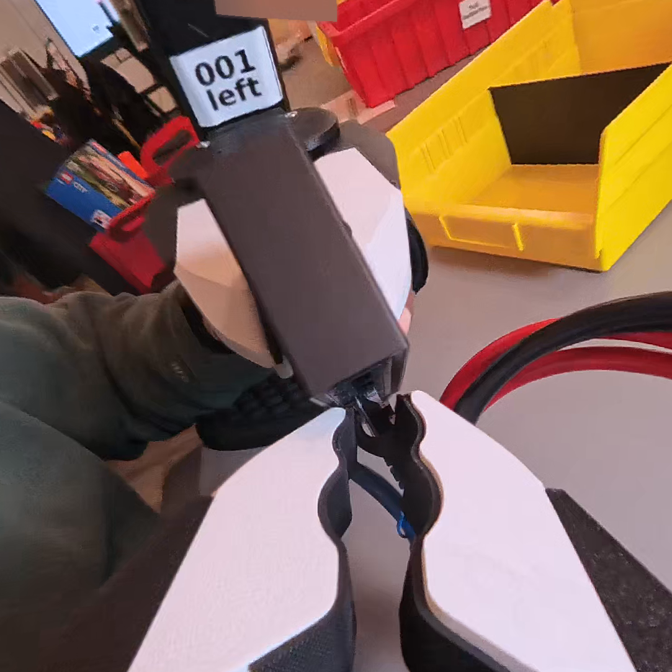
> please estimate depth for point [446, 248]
49.3 centimetres
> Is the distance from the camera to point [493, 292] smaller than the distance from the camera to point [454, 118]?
yep
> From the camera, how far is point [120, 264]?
109.8 centimetres
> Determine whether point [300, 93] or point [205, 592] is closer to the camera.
point [205, 592]
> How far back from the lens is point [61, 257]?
108.5 centimetres
